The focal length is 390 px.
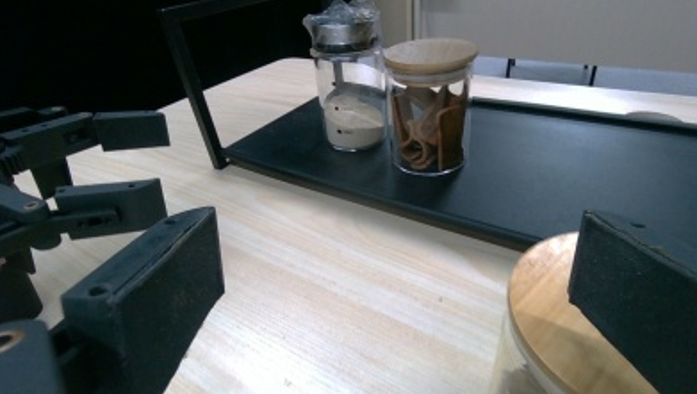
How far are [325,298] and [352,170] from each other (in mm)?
129

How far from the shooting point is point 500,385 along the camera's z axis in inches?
4.85

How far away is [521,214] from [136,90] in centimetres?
100.0

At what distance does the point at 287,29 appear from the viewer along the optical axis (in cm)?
136.8

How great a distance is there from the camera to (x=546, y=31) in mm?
1443

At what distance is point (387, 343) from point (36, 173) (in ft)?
0.721

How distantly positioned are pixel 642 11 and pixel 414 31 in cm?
82.0

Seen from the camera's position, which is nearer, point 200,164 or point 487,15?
point 200,164

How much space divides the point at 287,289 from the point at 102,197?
0.365 feet

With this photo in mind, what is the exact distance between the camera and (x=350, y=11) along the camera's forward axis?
30.2 cm

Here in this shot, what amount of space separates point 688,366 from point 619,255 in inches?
0.83

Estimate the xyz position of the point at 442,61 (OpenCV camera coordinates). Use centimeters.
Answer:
(6.3, -9.0, 25.4)

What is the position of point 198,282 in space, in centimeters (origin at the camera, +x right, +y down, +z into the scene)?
(-2.8, 1.6, 7.2)

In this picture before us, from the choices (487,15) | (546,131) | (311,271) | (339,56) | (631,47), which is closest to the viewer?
(311,271)

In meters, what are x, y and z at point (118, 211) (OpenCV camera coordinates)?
(-0.101, 0.006, 0.172)

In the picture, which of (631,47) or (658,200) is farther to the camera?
(631,47)

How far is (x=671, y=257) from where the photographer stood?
67 millimetres

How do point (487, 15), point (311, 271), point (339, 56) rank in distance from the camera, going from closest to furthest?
point (311, 271) → point (339, 56) → point (487, 15)

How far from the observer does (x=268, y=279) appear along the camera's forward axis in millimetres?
243

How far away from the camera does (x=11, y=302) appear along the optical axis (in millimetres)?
226

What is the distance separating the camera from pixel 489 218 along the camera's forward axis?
10.04 inches

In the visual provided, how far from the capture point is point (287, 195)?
31.9 centimetres

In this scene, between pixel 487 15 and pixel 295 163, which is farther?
pixel 487 15
